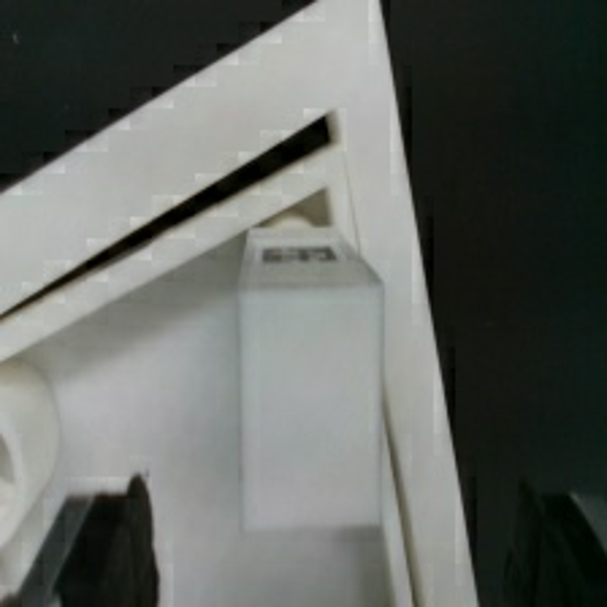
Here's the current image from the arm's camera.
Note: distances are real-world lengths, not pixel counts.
As the crow flies, the point at (193, 415) to the point at (77, 123) is 78 mm.
In the real scene, the point at (342, 93) and the point at (340, 304) are separated by 70 mm, point to point.
The camera is separated from the point at (342, 93) by 145 mm.
The z-distance from the camera to the point at (172, 537) is 182 mm.
Looking through the camera, the point at (193, 415) is about 178 mm away.
The z-distance from the camera to the point at (77, 123) is 163 mm.
